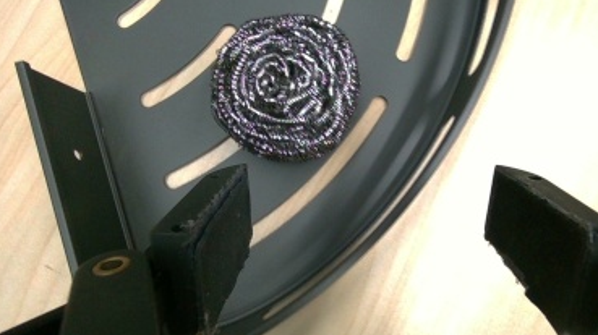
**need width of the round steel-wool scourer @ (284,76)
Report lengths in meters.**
0.055 m.

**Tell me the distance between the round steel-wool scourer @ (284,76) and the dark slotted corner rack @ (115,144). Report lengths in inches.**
3.8 in.

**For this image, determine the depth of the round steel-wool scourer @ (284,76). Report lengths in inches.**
5.0 in.

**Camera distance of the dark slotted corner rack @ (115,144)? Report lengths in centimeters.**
16.5 cm.

